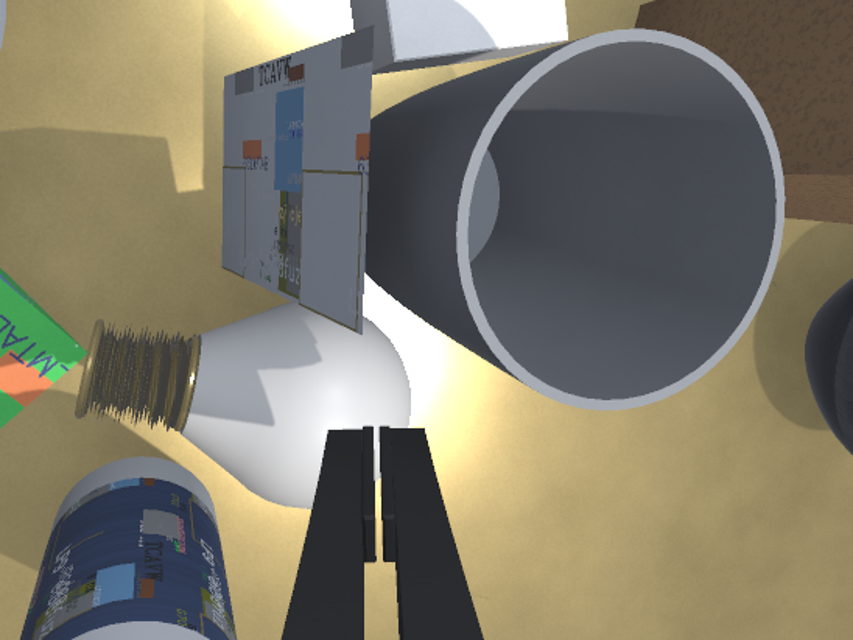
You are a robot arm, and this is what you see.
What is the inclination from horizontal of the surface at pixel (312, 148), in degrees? 79
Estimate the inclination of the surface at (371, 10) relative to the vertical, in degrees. 0
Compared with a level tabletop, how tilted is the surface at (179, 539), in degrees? 90
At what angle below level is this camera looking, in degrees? 65
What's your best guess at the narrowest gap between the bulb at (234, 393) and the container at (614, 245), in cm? 0.9
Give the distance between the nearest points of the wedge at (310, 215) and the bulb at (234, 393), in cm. 0.5
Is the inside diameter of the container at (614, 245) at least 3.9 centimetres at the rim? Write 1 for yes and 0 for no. 1
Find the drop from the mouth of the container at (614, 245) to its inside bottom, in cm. 10.2
